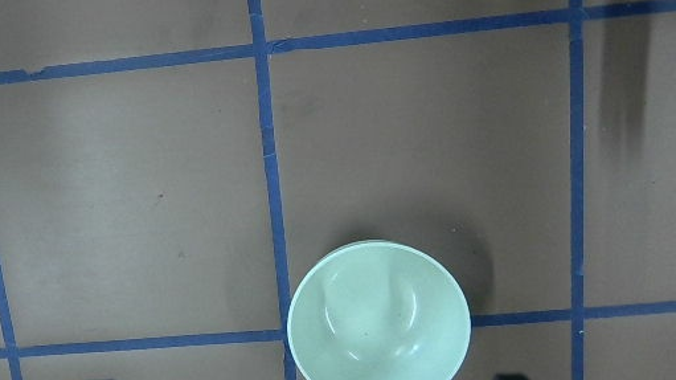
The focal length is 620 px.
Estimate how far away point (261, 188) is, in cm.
50.3
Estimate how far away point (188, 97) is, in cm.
49.3
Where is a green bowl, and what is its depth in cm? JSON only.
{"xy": [377, 315], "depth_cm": 51.0}
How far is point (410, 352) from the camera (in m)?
0.50
